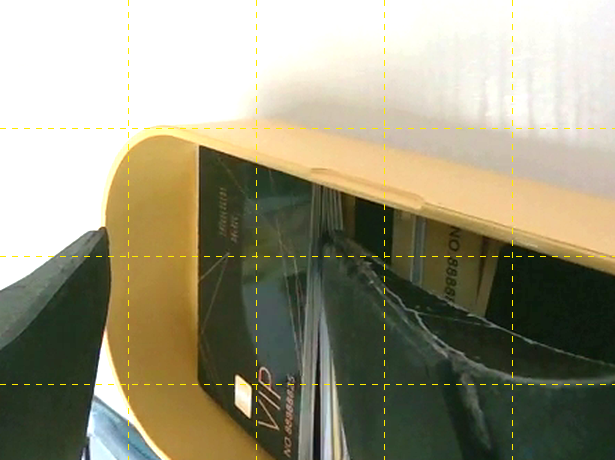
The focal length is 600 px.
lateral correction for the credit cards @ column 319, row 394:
right by 3 centimeters
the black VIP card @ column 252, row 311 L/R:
right
